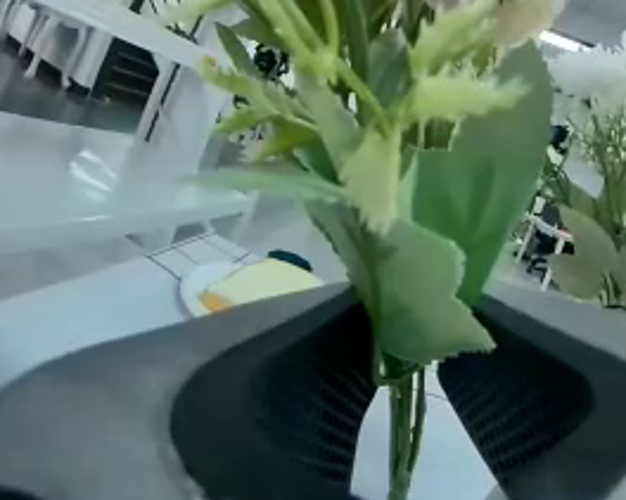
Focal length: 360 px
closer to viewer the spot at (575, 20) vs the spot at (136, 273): the spot at (136, 273)
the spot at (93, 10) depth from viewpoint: 17.9 in
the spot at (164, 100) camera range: 59.6 in
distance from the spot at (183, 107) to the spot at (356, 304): 66.1 in
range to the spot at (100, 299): 14.7 in
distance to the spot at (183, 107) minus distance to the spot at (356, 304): 56.6 in
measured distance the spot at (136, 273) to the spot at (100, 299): 2.6 in
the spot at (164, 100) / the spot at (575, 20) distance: 137.6 in
